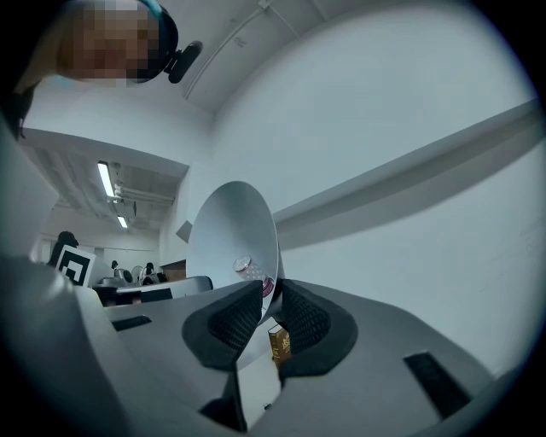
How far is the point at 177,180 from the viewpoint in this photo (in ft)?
8.530

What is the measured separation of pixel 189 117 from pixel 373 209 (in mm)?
1859

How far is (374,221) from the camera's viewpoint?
0.418 metres

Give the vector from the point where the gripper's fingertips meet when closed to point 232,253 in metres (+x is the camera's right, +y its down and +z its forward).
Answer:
(-0.042, -0.008, 0.047)

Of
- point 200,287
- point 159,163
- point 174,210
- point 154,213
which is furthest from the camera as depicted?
point 154,213

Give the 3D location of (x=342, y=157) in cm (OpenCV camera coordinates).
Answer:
(23.4, -19.6, 37.6)

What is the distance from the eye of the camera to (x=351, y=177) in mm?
353

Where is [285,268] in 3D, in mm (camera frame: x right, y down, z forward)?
(70, 273, 648)

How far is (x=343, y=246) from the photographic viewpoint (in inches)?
18.98

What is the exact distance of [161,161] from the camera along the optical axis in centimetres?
86.0

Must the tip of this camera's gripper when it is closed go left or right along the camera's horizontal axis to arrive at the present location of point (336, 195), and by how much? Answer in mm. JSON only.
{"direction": "right", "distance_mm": 258}

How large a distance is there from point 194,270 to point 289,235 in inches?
21.54

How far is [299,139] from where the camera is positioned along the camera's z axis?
495 mm

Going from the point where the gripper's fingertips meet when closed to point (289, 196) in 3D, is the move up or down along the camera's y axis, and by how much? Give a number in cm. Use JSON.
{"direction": "up", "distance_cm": 13.0}

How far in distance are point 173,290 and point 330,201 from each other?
1.868 ft

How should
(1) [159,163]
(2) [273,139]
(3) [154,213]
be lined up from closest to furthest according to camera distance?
1. (2) [273,139]
2. (1) [159,163]
3. (3) [154,213]

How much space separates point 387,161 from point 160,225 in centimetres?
631.2

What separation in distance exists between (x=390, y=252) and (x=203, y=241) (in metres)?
0.567

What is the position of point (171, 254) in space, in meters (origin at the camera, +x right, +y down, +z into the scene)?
(-2.109, 0.802, 2.243)

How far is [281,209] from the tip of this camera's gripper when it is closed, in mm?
419

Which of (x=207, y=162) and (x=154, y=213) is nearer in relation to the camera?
(x=207, y=162)

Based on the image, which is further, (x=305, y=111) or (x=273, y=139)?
(x=273, y=139)

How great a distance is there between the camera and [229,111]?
1.095m

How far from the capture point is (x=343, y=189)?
0.432 metres

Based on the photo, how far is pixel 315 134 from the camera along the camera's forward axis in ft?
1.479

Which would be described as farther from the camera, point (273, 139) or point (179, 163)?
point (179, 163)

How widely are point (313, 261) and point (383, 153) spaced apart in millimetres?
497
